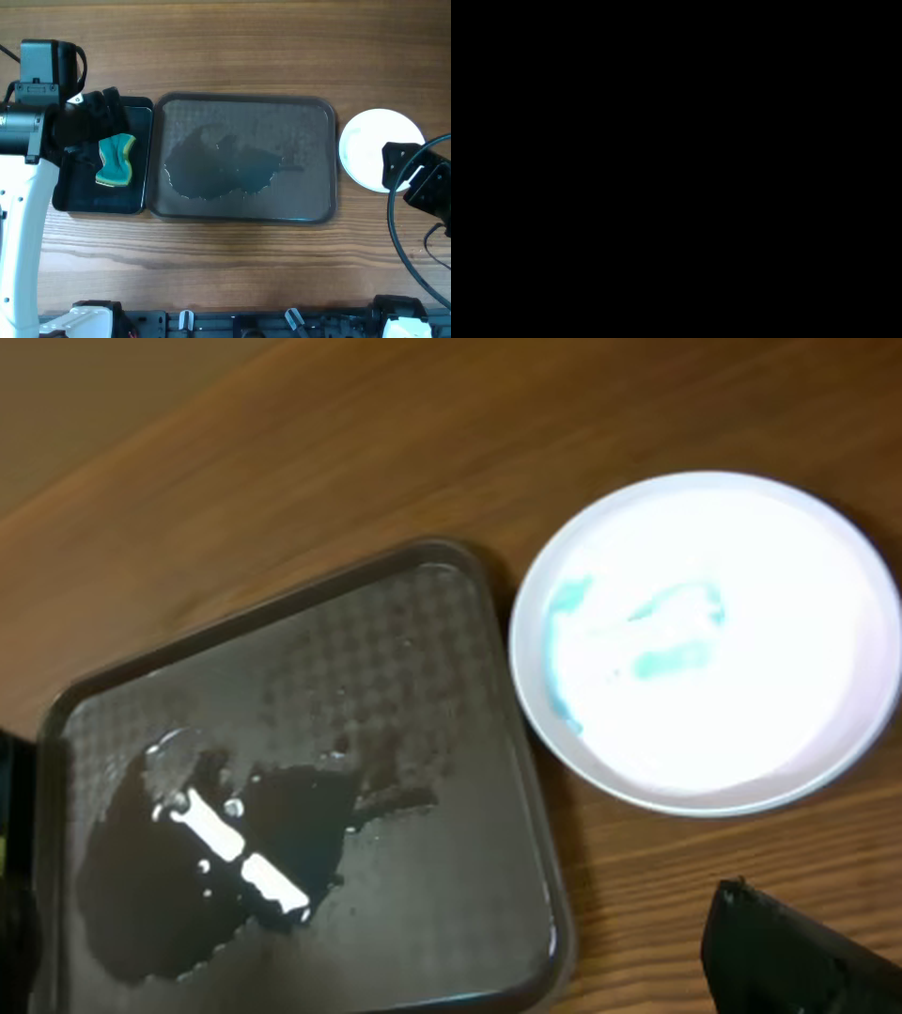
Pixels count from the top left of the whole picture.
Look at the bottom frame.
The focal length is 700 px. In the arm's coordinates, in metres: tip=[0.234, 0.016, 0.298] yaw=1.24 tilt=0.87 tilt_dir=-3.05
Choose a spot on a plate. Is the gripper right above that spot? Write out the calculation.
Plate: pixel (710, 640)
Spot straight below the gripper: (632, 908)
Gap right in the image ≈ 0.056 m
Gap up in the image ≈ 0.139 m
Image right, in the arm's axes = (cos(yaw), sin(yaw)) = (cos(1.24), sin(1.24)) = (0.325, 0.946)
Image up, in the arm's axes = (-sin(yaw), cos(yaw)) = (-0.946, 0.325)
Move = gap right × image right + gap up × image up = 0.056 × (0.325, 0.946) + 0.139 × (-0.946, 0.325) = (-0.113, 0.098) m
New position = tip + move = (0.234, 0.016) + (-0.113, 0.098) = (0.121, 0.114) m
Length of the move = √((-0.113)² + 0.098²) = 0.150 m
Lined up (within 0.02 m)? 0.150 ≥ 0.02, so no
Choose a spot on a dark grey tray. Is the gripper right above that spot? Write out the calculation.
Dark grey tray: pixel (400, 640)
Spot straight below the gripper: (632, 908)
Gap right in the image ≈ -0.130 m
Gap up in the image ≈ 0.170 m
Image right, in the arm's axes = (cos(yaw), sin(yaw)) = (cos(1.24), sin(1.24)) = (0.325, 0.946)
Image up, in the arm's axes = (-sin(yaw), cos(yaw)) = (-0.946, 0.325)
Move = gap right × image right + gap up × image up = -0.130 × (0.325, 0.946) + 0.170 × (-0.946, 0.325) = (-0.203, -0.068) m
New position = tip + move = (0.234, 0.016) + (-0.203, -0.068) = (0.031, -0.052) m
Length of the move = √((-0.203)² + (-0.068)²) = 0.214 m
Lined up (within 0.02 m)? 0.214 ≥ 0.02, so no
